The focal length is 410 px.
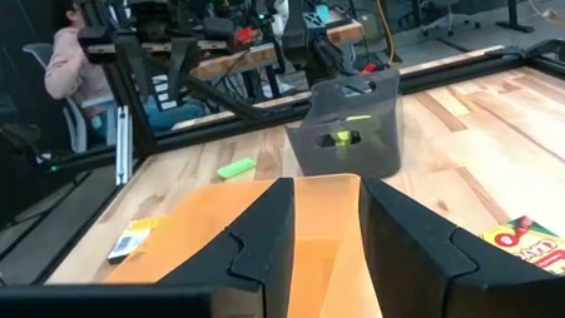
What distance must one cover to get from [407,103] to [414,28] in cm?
435.4

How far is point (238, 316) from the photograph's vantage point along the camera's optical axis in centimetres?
4.9

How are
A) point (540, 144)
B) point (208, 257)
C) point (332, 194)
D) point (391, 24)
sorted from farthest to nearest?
point (391, 24), point (540, 144), point (332, 194), point (208, 257)

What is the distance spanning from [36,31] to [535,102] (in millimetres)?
3409

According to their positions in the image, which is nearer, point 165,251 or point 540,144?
point 165,251

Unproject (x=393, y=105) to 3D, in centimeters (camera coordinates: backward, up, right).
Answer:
(-47.2, 6.2, 13.0)

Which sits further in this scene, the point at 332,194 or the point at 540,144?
the point at 540,144

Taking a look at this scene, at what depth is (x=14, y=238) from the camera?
8.796ft

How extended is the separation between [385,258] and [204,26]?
464 millimetres

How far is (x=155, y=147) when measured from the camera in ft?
2.613

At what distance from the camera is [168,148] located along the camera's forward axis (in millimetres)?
798

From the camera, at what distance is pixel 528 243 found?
316mm

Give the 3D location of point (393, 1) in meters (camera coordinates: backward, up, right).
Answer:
(-4.427, 1.747, 1.242)

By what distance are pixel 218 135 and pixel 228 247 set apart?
0.723 m

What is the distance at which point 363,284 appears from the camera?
1.130 feet

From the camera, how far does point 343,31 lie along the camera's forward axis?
5.369 ft

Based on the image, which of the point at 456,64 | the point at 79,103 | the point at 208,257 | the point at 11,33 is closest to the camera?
the point at 208,257

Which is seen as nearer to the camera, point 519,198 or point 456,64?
point 519,198

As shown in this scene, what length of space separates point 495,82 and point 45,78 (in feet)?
6.261

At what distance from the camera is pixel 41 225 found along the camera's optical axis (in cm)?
270.5

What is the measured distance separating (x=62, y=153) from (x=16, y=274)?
1.702 m

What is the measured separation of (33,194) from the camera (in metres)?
3.068

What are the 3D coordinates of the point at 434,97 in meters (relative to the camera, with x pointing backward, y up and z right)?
(-0.690, 0.106, 0.260)
